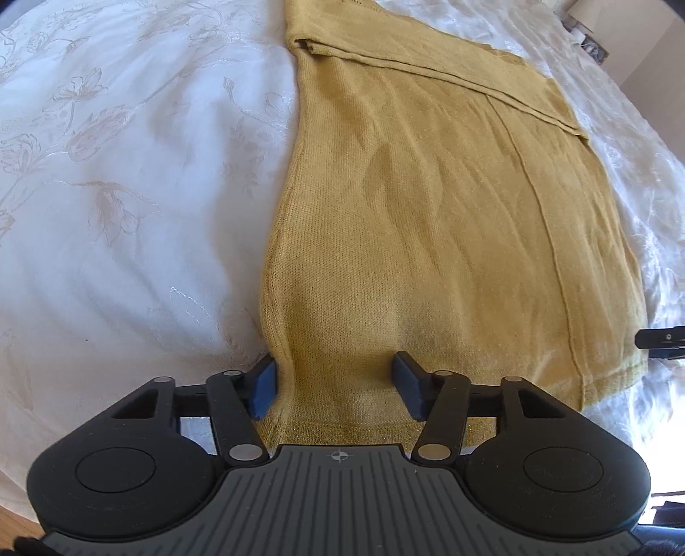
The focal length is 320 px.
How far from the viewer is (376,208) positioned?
176 millimetres

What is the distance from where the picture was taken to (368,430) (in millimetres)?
134

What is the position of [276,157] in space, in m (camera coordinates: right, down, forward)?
(-0.036, -0.074, 0.172)

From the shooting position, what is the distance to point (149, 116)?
16.1 centimetres

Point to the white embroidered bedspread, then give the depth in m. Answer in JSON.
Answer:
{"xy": [107, 214], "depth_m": 0.127}

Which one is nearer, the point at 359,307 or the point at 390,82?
the point at 359,307

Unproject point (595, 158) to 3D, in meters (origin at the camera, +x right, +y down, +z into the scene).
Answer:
(0.347, -0.172, 0.299)

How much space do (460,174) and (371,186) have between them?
7.4cm

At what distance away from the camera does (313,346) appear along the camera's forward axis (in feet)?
0.449

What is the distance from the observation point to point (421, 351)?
15.1 cm

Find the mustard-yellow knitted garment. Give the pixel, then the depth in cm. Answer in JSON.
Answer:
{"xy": [428, 223], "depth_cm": 18.0}

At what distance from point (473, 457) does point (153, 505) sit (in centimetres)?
6.4

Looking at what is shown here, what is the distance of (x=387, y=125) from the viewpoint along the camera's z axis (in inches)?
8.14

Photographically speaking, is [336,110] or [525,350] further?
[336,110]

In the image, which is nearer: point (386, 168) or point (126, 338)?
point (126, 338)

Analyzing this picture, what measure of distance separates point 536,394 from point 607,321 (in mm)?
201

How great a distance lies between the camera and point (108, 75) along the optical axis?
0.539ft

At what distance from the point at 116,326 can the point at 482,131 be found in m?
0.297

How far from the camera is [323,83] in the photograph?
21.1 centimetres
